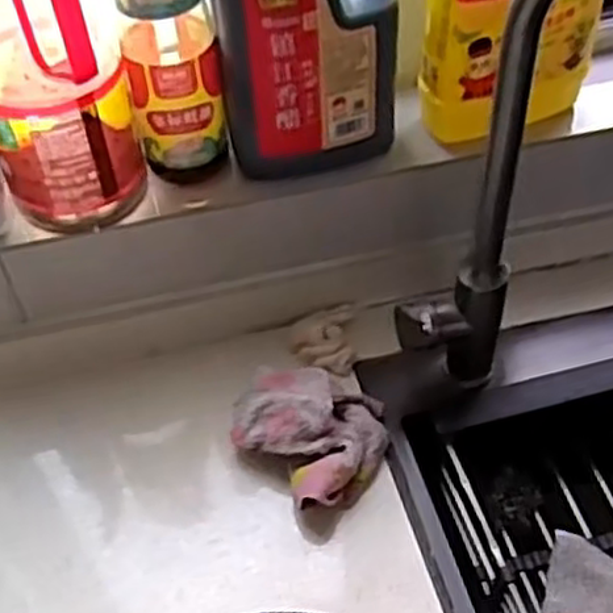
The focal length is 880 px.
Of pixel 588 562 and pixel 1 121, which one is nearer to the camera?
pixel 1 121

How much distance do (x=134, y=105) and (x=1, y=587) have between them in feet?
1.372

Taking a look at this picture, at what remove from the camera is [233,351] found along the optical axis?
0.948 metres

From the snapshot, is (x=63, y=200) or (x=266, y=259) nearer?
(x=63, y=200)

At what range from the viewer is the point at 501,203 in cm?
67.9

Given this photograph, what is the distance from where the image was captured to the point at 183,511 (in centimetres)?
110.5

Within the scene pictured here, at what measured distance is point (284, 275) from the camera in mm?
899

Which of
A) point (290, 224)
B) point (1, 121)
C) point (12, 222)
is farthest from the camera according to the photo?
point (290, 224)

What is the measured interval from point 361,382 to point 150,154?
286 mm

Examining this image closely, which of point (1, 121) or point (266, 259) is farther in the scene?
point (266, 259)

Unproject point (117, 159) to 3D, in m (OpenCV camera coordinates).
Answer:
(-0.154, -0.116, 0.741)

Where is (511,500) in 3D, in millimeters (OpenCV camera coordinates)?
(197, 187, 823)

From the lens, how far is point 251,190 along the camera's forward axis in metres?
0.856

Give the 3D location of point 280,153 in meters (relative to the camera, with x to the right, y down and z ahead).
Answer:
(-0.022, -0.129, 0.790)

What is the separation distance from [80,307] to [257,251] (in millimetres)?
180

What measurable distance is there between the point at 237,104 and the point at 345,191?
0.149 m

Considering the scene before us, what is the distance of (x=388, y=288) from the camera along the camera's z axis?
35.63 inches

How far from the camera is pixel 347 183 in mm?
859

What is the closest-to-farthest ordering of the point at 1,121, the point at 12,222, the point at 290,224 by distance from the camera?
the point at 1,121 < the point at 12,222 < the point at 290,224

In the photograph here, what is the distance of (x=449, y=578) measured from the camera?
70.3 cm

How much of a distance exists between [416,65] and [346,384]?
0.296 metres

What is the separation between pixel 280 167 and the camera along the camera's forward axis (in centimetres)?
82.3

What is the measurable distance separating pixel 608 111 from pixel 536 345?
23.2 cm
